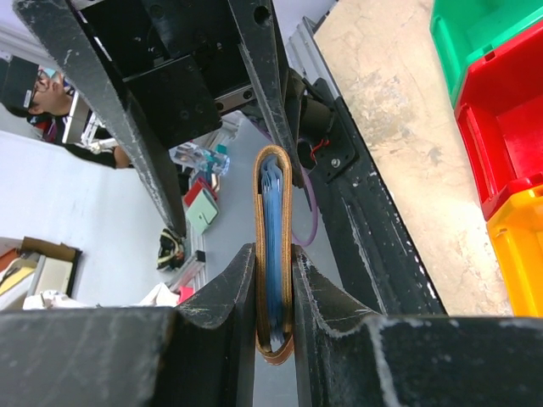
For the surface at 10,221 and the surface at 524,21, which is farther from the camera?
the surface at 10,221
What distance is the surface at 344,180 from the camera at, in cm? Roughly is fine.
48 cm
Based on this photo, what's the distance between the surface at 408,257 and the surface at 524,21, in cm? Roughly is fine.
24 cm
